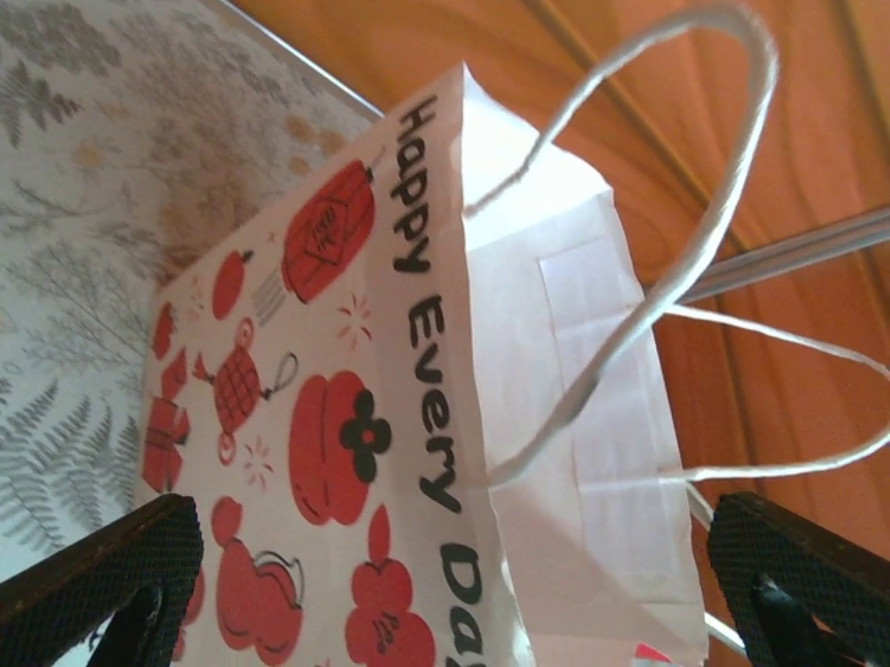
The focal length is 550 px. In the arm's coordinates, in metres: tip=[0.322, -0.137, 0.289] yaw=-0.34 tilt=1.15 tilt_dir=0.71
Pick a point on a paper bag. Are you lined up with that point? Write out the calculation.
Paper bag: pixel (320, 361)
Spot straight below the gripper: (38, 565)
Error right in the picture: about 0.030 m
Error up in the picture: about 0.066 m
Picture right, in the arm's axes = (cos(yaw), sin(yaw)) = (cos(-0.34), sin(-0.34)) = (0.943, -0.333)
Picture up, in the arm's axes = (-sin(yaw), cos(yaw)) = (0.333, 0.943)
Move = error right * picture right + error up * picture up = 0.030 * (0.943, -0.333) + 0.066 * (0.333, 0.943) = (0.050, 0.052) m
New position = tip + move = (0.322, -0.137) + (0.050, 0.052) = (0.372, -0.085) m
Length of the move = sqrt(0.050^2 + 0.052^2) = 0.072 m
Lined up (within 0.02 m)? 0.072 >= 0.02, so no
